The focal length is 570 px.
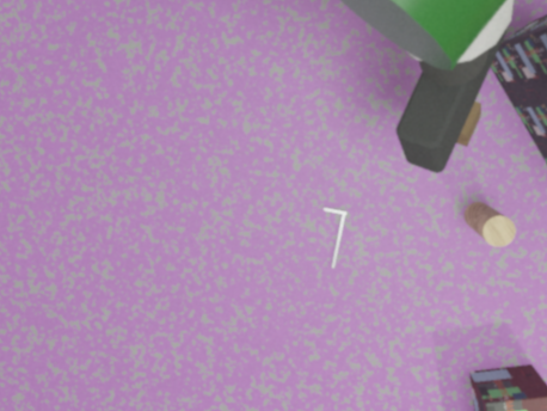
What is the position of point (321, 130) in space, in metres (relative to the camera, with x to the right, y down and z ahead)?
(0.052, -0.080, 0.610)

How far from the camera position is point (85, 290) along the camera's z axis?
0.67 meters

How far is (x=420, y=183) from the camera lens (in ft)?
1.99

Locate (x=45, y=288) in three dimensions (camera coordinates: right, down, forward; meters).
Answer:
(-0.268, 0.098, 0.676)

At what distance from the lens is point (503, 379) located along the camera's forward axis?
1.987 feet

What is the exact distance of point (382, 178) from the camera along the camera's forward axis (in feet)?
2.01

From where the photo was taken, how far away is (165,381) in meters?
0.68

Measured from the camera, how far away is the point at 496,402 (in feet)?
1.85

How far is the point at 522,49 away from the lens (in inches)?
18.40

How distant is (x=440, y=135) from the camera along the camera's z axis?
0.35m

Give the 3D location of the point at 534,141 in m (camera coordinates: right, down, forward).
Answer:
(0.270, -0.066, 0.585)

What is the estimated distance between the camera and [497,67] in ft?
1.83
